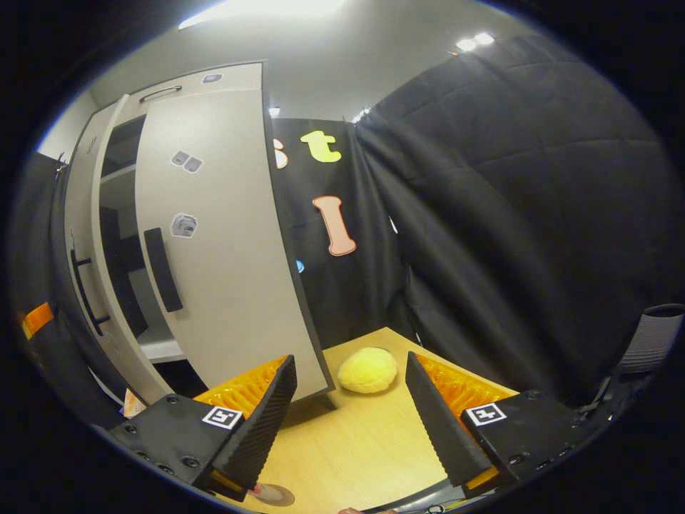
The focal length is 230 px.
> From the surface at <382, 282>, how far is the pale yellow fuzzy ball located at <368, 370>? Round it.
57 centimetres
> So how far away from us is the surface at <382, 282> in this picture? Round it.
110 centimetres
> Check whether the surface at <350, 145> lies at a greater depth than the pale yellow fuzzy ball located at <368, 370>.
Yes
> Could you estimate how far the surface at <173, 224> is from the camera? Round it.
28 centimetres
